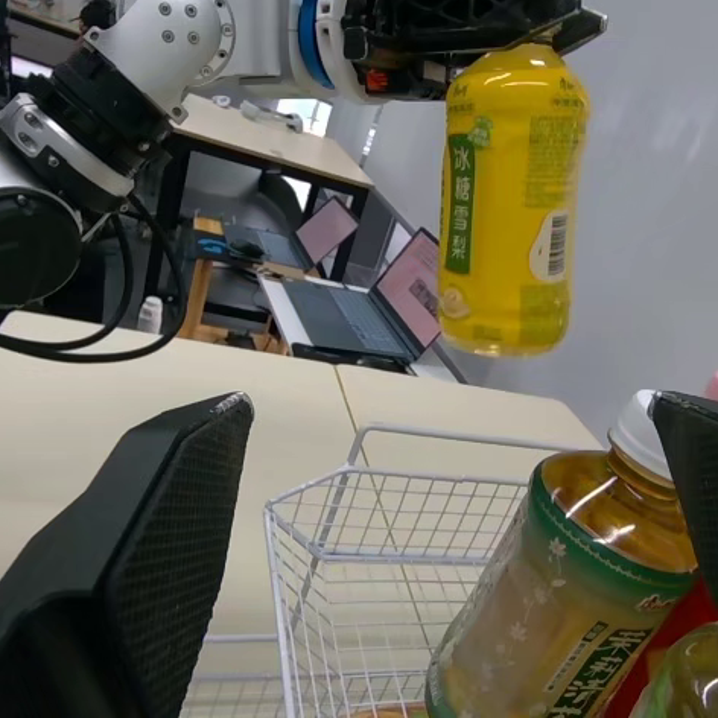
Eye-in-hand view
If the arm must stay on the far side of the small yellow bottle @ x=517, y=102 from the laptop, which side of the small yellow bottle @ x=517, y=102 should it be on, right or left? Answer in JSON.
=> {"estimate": "right"}
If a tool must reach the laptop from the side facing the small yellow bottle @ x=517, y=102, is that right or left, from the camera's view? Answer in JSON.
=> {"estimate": "right"}
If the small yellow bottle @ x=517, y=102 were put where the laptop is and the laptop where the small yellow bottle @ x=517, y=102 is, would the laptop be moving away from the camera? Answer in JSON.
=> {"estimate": "no"}
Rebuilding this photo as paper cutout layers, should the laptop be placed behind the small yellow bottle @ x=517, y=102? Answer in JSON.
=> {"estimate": "yes"}
